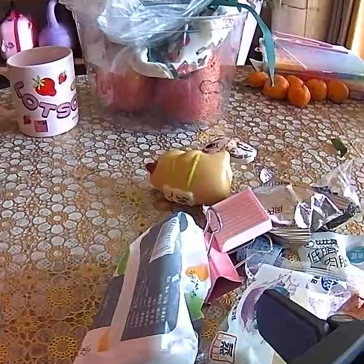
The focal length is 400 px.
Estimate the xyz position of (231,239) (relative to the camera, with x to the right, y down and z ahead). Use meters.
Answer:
(0.036, 0.040, 0.285)

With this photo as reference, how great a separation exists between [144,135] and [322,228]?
0.762 feet

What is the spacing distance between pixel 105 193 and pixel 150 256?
0.163 metres

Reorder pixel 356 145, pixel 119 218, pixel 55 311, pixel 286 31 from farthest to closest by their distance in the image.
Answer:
pixel 286 31 → pixel 356 145 → pixel 119 218 → pixel 55 311

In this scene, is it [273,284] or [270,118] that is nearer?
[273,284]

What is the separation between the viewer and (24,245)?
1.026 feet

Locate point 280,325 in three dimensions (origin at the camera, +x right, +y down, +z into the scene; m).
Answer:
(0.031, 0.043, 0.114)

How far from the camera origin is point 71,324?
0.255 metres

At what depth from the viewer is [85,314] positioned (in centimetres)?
26.3

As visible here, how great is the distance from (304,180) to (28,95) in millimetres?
316

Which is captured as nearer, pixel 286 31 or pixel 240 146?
pixel 240 146

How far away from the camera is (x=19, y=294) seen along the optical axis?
10.69 inches

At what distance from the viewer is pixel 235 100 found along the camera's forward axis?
561 mm

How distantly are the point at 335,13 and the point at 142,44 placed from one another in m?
1.464

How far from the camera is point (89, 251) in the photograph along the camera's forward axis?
0.314 meters

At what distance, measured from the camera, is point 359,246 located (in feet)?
1.004

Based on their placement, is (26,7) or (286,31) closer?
(26,7)

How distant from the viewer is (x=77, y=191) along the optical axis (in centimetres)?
37.7

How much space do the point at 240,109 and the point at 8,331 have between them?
1.325 feet

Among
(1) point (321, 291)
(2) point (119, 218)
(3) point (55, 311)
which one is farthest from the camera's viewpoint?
(2) point (119, 218)

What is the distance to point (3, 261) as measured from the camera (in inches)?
11.72

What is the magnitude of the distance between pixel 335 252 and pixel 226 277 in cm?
10.1

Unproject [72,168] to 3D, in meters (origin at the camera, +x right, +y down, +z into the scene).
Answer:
(-0.113, -0.014, 0.408)
